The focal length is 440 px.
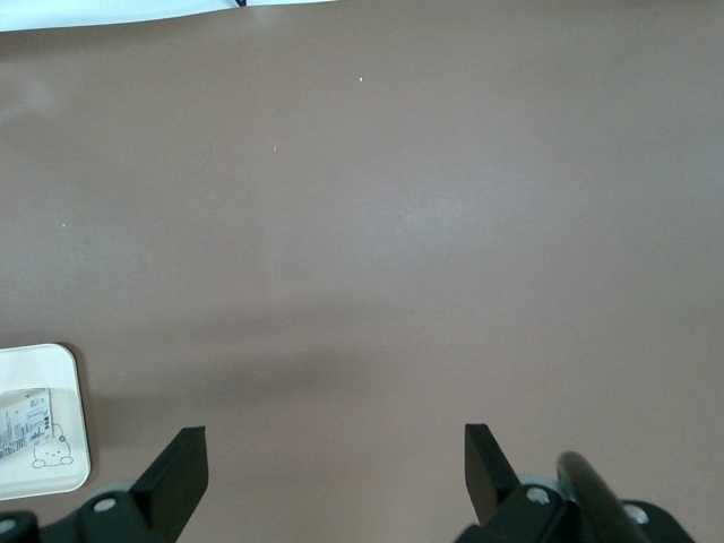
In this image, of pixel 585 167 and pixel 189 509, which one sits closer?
pixel 189 509

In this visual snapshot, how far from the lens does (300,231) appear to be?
0.628 m

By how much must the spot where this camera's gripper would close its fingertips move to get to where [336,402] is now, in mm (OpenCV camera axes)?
(-30, 128, 474)

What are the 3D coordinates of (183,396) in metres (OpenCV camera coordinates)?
(-0.265, 0.180, 0.638)

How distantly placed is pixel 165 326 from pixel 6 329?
0.771 ft

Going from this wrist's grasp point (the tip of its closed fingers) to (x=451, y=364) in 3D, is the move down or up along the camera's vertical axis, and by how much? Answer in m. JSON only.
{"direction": "down", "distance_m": 0.073}

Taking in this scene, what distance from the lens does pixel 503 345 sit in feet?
2.079

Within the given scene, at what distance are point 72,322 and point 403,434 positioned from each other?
510 millimetres

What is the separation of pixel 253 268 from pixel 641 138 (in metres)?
0.586

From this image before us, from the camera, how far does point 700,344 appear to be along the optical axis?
63.3 cm

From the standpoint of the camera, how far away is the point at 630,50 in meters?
0.615

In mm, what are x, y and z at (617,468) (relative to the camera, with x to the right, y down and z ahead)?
(373, 289, 641)

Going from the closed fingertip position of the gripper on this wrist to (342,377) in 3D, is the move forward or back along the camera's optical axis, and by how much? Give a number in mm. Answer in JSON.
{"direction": "forward", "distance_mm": 472}

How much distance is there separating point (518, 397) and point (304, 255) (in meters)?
0.374

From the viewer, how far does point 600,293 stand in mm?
630

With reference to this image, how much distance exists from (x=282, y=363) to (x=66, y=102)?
487 mm

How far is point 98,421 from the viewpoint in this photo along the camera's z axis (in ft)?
2.097

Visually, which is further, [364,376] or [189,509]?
[364,376]

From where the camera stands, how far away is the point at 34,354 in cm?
63.2

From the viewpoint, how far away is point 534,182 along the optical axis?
2.047ft

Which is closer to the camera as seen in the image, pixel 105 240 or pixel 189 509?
pixel 189 509

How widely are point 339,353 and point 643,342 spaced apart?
1.450 feet

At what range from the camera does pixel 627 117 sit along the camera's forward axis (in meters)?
0.619

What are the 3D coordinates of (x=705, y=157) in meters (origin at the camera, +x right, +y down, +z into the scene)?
(0.488, -0.166, 0.621)

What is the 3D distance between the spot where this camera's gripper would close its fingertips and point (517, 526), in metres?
0.083
